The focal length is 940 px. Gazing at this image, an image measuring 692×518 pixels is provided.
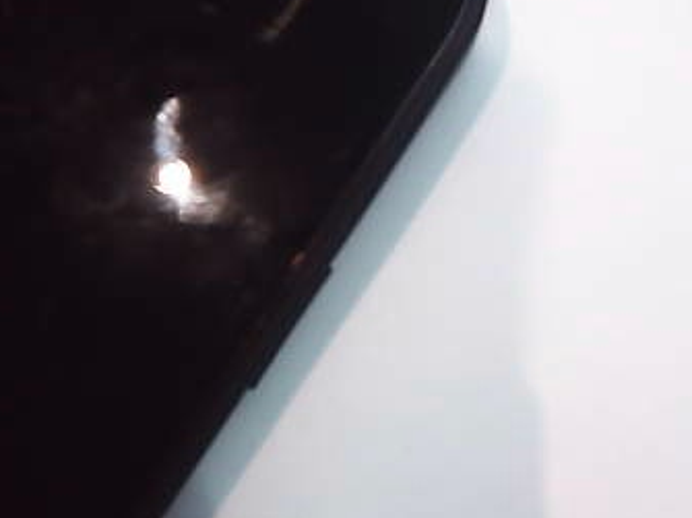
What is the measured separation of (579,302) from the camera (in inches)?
4.83

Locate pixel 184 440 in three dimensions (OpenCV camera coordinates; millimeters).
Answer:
(-19, 21, 113)

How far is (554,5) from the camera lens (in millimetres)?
128

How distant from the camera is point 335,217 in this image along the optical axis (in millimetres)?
115

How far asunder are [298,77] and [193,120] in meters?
0.015

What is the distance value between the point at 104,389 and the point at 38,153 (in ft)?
0.102

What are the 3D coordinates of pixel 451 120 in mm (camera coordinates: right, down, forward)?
(14, -19, 127)

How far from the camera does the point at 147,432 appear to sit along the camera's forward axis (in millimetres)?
113

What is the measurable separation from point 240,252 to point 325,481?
0.102 ft

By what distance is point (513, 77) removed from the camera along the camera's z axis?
127 mm

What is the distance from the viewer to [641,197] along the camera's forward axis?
0.124m

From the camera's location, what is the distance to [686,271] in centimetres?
12.2

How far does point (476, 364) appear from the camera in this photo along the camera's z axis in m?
0.122

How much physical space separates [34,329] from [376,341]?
0.140ft

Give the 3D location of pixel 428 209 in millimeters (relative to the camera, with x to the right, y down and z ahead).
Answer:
(11, -7, 125)

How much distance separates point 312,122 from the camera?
0.117 meters

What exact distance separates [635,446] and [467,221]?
35mm

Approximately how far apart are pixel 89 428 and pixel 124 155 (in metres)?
0.034
